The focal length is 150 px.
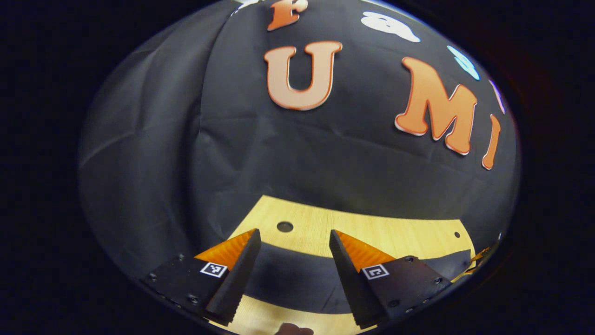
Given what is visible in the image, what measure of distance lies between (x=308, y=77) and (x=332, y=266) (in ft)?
2.12

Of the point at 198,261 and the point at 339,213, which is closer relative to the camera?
the point at 198,261

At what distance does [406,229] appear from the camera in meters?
0.46

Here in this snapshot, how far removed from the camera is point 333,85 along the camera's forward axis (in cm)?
36.4

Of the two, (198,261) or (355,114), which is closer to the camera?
(198,261)

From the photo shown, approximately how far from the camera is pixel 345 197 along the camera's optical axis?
1.798 feet

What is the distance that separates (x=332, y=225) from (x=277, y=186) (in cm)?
28.5

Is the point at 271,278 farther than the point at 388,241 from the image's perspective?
No

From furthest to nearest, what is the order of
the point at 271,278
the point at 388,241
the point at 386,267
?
the point at 388,241 > the point at 271,278 > the point at 386,267

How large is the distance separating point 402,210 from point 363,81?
587 millimetres

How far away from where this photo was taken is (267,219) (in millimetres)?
511

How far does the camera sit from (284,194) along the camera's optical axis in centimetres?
62.7

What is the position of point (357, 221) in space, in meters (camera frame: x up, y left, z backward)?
(-0.224, -0.240, -0.527)

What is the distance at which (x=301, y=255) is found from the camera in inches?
15.00

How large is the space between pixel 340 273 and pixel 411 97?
0.50 m

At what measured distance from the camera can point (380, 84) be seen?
1.021 ft

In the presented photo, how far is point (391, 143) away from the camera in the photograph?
39.5cm

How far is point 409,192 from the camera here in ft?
1.50

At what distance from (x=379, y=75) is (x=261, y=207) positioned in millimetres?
668

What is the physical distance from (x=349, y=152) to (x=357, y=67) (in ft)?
1.02

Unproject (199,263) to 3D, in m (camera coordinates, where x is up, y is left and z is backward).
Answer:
(-0.069, 0.066, -0.065)

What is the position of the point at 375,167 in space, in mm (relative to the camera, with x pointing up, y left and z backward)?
(15, -264, -452)

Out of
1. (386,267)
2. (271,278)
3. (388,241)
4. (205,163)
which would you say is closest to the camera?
(386,267)
